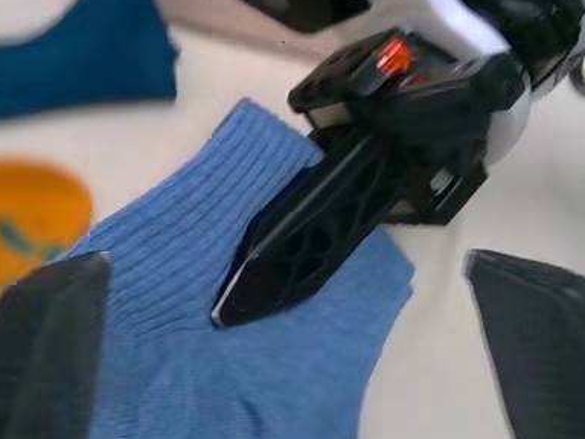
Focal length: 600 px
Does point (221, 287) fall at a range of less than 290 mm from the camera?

yep

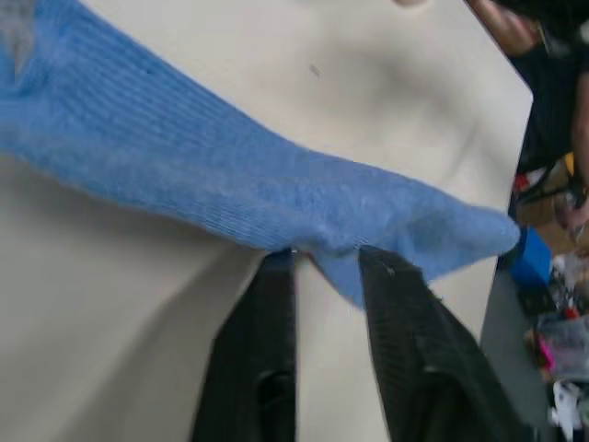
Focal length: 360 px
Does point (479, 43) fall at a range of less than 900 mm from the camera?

yep

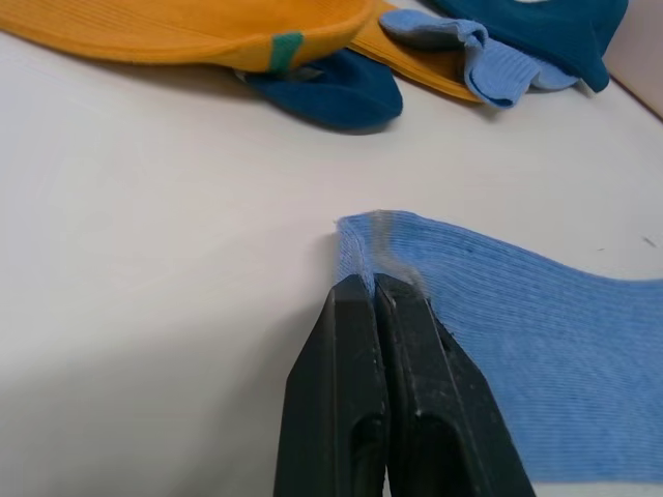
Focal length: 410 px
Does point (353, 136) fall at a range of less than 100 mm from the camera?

nope

